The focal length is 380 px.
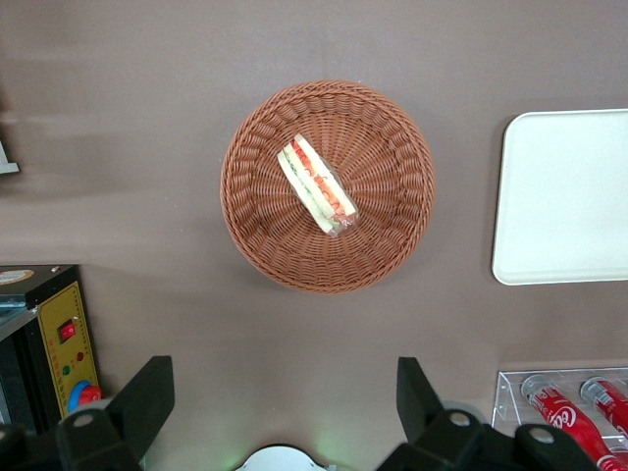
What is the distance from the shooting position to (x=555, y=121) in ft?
1.803

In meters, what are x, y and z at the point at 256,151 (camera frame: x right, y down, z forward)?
(-0.085, -0.126, 0.540)

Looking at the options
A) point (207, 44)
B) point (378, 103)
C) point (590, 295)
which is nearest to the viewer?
point (378, 103)

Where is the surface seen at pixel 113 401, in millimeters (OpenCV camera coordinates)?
(-61, 48, 114)

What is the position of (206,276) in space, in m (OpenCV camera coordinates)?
(-0.176, 0.057, 0.609)

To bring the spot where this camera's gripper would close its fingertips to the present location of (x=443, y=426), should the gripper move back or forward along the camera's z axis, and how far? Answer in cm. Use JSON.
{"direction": "back", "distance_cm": 6.2}

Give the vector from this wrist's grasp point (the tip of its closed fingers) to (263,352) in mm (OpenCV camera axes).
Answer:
(-79, 139, 486)

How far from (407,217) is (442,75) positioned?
0.205m

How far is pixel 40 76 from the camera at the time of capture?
0.525 m

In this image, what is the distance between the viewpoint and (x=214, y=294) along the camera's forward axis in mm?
618

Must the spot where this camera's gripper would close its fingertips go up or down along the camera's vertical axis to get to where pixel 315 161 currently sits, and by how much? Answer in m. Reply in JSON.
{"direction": "up", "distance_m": 0.154}

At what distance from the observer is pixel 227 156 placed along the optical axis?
504 mm

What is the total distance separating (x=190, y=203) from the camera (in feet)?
1.892

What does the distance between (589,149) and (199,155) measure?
22.70 inches

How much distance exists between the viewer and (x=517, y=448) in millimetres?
96

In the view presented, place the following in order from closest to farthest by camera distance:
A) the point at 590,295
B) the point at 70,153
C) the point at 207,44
the point at 207,44
the point at 70,153
the point at 590,295

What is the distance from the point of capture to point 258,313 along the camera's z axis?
0.629m

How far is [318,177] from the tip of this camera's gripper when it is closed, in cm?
34.3

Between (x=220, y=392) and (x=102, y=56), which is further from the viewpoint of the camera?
(x=220, y=392)

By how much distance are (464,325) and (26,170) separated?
2.383 ft

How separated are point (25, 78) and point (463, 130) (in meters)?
0.622

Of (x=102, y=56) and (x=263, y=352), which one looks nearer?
(x=102, y=56)

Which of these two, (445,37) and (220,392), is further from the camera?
(220,392)

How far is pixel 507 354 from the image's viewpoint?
0.658 m

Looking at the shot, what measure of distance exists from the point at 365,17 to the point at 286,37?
4.36 inches

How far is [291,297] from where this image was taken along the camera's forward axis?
2.040 feet

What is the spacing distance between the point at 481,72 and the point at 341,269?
13.56 inches
